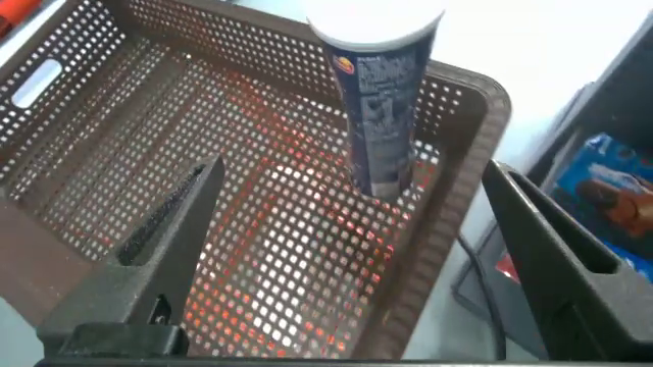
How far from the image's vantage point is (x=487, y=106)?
0.263 metres

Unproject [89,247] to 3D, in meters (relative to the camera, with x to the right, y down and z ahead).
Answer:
(-0.262, 0.066, 0.364)

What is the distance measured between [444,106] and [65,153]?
0.456m

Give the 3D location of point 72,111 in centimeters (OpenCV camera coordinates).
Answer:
(-34.0, -10.3, 44.1)

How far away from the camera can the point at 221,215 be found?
0.350 meters

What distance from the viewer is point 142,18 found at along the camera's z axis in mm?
445

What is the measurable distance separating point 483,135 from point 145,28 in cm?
46.2

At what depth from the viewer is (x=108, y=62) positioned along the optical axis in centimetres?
46.4

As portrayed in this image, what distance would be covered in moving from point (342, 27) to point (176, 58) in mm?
392

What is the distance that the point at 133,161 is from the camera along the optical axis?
39.7 cm

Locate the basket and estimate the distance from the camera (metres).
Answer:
(153, 153), 0.396 metres

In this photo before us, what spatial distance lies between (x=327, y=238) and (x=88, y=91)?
1.303 ft

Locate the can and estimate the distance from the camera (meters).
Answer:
(383, 102), 0.174 meters

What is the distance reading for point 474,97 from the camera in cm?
27.2

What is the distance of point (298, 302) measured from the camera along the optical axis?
0.302 metres

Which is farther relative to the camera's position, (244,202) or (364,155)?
(244,202)

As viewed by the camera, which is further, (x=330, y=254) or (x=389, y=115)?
(x=330, y=254)

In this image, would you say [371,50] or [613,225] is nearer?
[371,50]

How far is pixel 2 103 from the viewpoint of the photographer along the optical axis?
39.3cm
